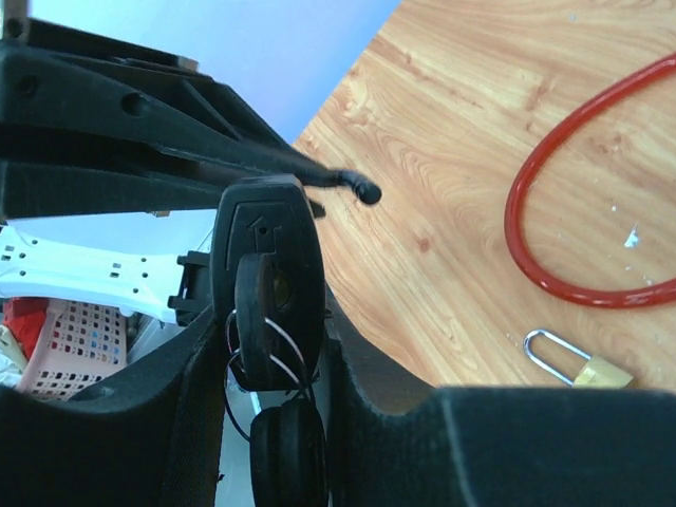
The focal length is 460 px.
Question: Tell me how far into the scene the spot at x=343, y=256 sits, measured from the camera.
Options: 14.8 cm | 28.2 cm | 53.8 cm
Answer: 53.8 cm

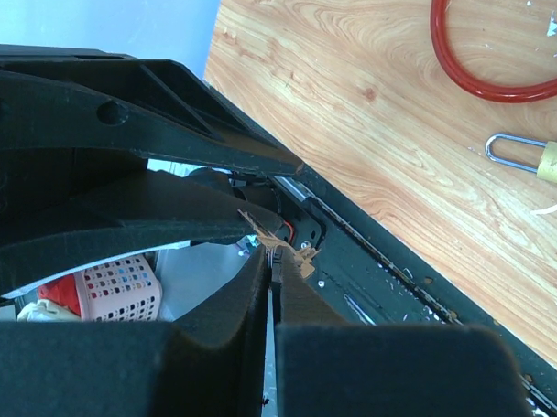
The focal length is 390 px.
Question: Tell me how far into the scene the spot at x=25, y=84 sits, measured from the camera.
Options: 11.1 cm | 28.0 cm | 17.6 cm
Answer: 11.1 cm

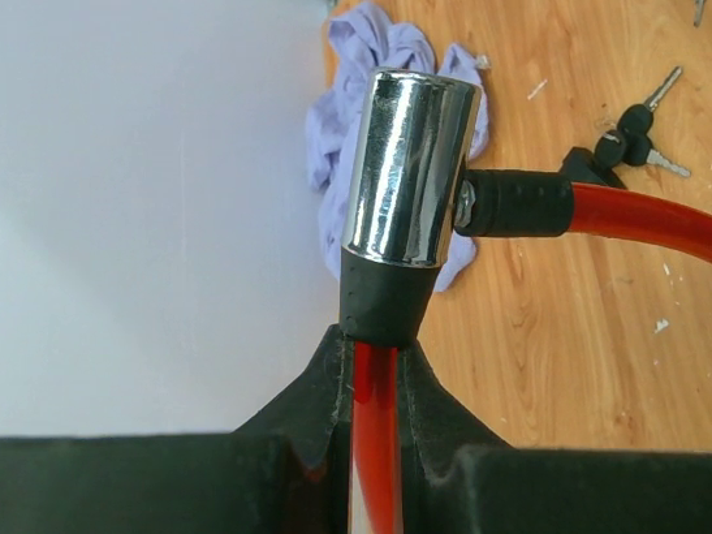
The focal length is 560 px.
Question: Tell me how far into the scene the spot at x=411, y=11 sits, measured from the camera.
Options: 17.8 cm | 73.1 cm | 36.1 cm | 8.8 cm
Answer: 73.1 cm

